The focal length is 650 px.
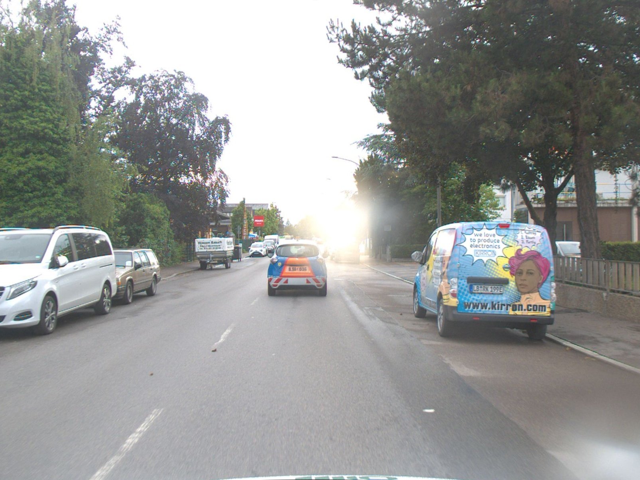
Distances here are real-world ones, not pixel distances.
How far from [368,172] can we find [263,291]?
32.9 m

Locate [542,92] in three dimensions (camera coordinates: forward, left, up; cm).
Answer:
(1317, -452, 287)

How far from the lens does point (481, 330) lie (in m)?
10.9

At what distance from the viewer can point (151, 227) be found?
3575 centimetres

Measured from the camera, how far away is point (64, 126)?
841 inches

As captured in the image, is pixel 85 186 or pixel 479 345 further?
pixel 85 186

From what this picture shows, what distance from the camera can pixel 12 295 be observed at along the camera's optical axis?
10.8 m

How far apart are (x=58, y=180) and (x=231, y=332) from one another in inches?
530

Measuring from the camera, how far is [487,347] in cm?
950

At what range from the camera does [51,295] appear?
11498mm

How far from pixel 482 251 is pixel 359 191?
40789 mm

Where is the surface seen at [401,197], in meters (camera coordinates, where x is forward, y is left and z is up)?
(47.33, -5.98, 2.97)

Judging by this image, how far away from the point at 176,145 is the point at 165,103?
2.95m

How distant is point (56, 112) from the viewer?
72.1ft

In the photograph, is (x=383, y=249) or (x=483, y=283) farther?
(x=383, y=249)

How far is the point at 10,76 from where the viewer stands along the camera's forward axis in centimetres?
2104

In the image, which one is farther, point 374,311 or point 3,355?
point 374,311

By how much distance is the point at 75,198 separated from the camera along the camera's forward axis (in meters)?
21.6

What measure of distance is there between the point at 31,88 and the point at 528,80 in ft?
52.9

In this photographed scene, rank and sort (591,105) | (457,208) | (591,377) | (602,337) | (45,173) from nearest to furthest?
(591,377) → (602,337) → (591,105) → (45,173) → (457,208)

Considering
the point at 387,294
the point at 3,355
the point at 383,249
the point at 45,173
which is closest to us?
the point at 3,355

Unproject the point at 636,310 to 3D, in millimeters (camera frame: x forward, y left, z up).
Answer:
(12031, -5852, -1242)

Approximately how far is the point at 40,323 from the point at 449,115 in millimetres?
8602
